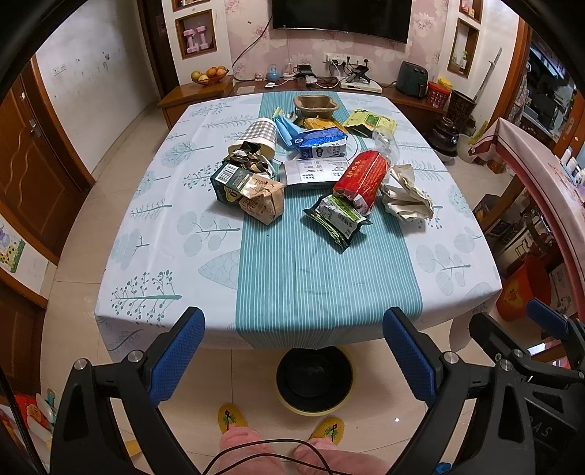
Is the trash at (x=318, y=172) less than 55 centimeters from the camera?
A. No
B. Yes
B

Is the black bin at (x=314, y=380) less than 30 centimeters from the camera?
A. Yes
B. No
B

Is the table at (x=146, y=256) less than 12 centimeters from the camera?
A. Yes
B. No
B

Is point (x=258, y=307) less than 10 centimeters from the camera?
A. No
B. Yes
A

Is the green wrapper at (x=338, y=219) less than 40 centimeters from the camera?
A. No
B. Yes
B

Is point (x=456, y=223) less than 20 centimeters from the camera?
A. Yes
B. No
B

Which has the larger distance to the camera, point (x=269, y=410) or point (x=444, y=369)?
A. point (x=444, y=369)
B. point (x=269, y=410)
B

how far is it the green wrapper at (x=338, y=219) to point (x=174, y=151)
A. 60 centimeters
B. 26 centimeters
C. 39 centimeters
C

